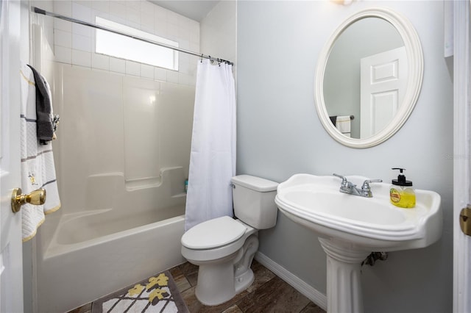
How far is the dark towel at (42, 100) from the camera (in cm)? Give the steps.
Edge pixels: (35, 68), (45, 145)
True size ~ 34.5 cm
Apparent size = sqrt((45 - 35)**2 + (145 - 68)**2) = 78 px
Focal length ~ 190 px
Depth = focal length * true size / apparent size = 190 * 34.5 / 78 = 84.0 cm
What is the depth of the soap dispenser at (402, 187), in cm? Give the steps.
Edge pixels: (402, 168), (402, 208)
True size ~ 16.3 cm
Apparent size = 208 - 168 = 40 px
Depth = focal length * true size / apparent size = 190 * 16.3 / 40 = 77.4 cm
